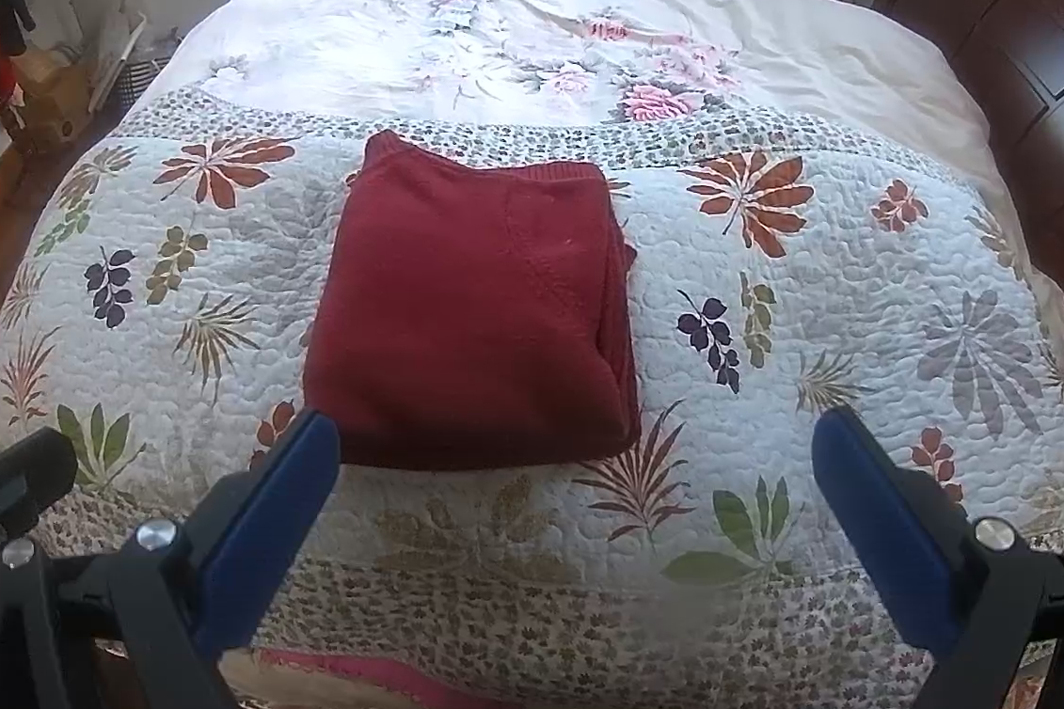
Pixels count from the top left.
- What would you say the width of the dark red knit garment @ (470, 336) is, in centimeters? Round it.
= 33
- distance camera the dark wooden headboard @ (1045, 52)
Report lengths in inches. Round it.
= 37
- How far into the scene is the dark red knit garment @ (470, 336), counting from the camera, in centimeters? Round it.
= 55
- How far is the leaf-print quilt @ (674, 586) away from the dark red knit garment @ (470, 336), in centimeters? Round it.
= 34
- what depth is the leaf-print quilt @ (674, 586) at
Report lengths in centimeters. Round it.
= 54
